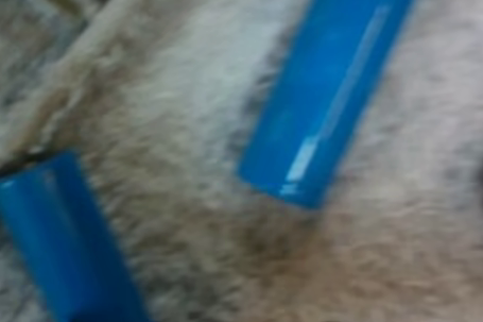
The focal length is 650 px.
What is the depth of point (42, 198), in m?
0.119
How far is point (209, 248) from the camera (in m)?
0.138
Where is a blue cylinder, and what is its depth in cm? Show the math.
Location: (326, 83)
Edges: (301, 26), (384, 63)
Size in pixels = √((384 − 301)² + (63 − 26)²) = 91 px
Physical size ≈ 1.7 cm
Distance from the camera = focal length × physical size ÷ size in pixels = 650 × 1.7 ÷ 91 = 12.1 cm
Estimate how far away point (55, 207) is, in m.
0.119
